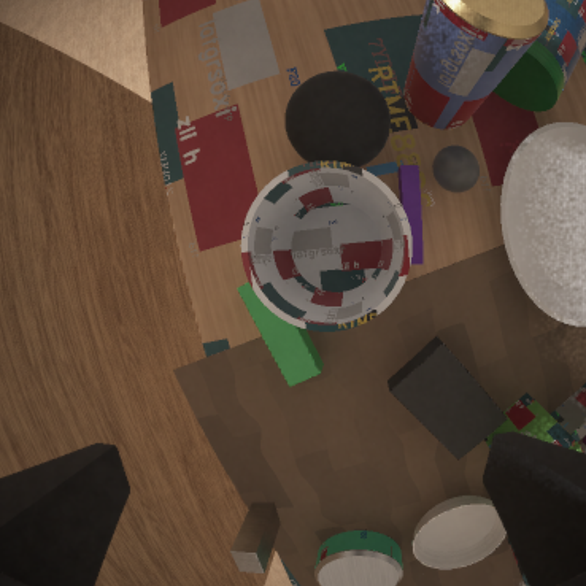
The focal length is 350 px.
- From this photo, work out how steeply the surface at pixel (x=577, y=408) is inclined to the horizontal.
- ~90°
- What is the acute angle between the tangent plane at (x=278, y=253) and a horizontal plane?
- ~84°
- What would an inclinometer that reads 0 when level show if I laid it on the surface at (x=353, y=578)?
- ~0°
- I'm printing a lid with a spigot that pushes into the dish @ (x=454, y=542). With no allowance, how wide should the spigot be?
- ~3 inches
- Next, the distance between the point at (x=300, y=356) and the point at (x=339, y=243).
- ~3 inches
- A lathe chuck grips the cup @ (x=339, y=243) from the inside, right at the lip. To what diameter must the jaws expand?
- ~3 inches
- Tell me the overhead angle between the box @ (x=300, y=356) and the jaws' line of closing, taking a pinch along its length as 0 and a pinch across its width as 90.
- ~64°
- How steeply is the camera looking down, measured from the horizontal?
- ~77°
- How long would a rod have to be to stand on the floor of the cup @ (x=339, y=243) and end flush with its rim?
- ~3 inches
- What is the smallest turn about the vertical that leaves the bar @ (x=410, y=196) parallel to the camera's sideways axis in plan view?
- ~87°
